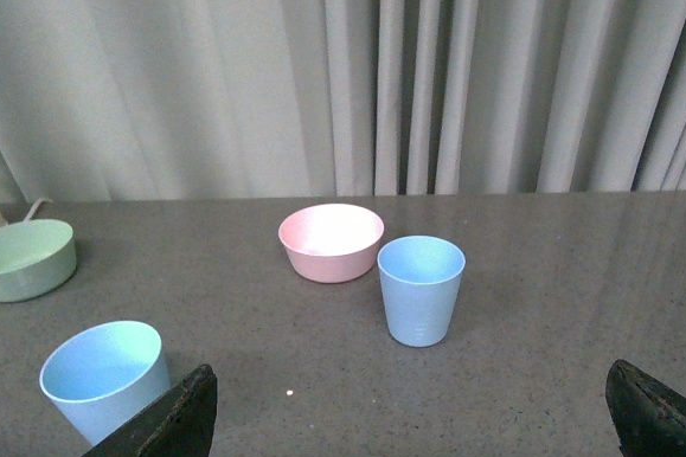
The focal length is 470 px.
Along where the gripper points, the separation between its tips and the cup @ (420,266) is 32.0 centimeters.
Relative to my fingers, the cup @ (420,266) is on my right.
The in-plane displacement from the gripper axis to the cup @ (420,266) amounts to 3.8 centimeters right and 15.6 centimeters down.
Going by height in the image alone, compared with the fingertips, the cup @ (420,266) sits higher.
